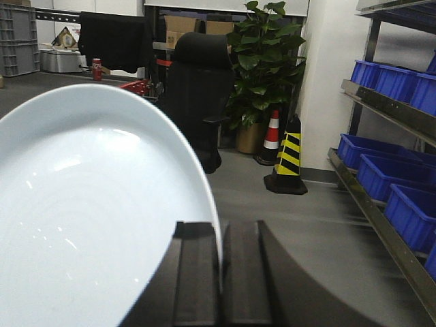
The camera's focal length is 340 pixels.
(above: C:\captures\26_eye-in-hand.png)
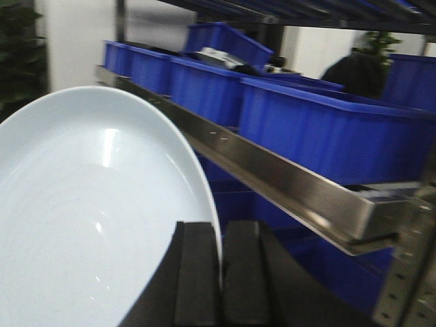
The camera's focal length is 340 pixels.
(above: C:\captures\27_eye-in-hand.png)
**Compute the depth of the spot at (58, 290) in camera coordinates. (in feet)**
about 0.6 ft

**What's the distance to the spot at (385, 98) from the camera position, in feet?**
about 3.0 ft

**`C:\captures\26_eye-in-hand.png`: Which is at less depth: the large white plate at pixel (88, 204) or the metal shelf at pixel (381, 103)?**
the large white plate

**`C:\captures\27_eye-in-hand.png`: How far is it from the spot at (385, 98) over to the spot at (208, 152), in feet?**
about 1.7 ft

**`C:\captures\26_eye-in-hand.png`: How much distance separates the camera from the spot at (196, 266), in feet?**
about 0.3 ft

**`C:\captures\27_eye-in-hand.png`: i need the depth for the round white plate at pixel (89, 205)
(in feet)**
about 0.6 ft

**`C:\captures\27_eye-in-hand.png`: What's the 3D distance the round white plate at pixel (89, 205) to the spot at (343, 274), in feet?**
about 4.1 ft

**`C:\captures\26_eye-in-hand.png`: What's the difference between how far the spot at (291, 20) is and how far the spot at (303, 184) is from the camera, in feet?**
about 1.3 ft

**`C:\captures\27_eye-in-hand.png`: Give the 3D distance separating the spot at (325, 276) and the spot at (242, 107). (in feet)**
about 2.4 ft

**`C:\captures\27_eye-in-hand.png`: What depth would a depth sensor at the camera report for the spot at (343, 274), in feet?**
about 4.0 ft

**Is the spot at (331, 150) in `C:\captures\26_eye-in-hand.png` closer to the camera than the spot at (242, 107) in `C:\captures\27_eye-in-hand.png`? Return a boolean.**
false

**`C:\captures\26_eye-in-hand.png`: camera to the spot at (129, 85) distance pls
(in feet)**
about 7.3 ft

